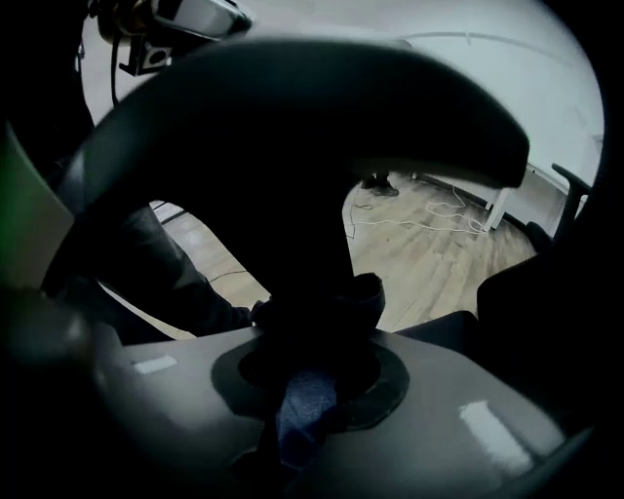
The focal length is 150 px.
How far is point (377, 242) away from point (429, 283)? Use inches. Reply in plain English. The estimated distance from point (429, 283) to point (377, 242) is 15.6 inches.
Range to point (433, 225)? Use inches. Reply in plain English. Point (433, 225) has a depth from the camera of 39.1 inches.
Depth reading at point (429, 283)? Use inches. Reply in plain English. Looking through the camera, point (429, 283) is about 25.7 inches away.
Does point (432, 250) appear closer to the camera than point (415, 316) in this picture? No.
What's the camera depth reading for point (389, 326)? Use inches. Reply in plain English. Looking through the camera, point (389, 326) is about 21.2 inches away.
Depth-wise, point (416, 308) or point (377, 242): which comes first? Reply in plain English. When point (416, 308) and point (377, 242) are compared by distance to the camera, the closer is point (416, 308).
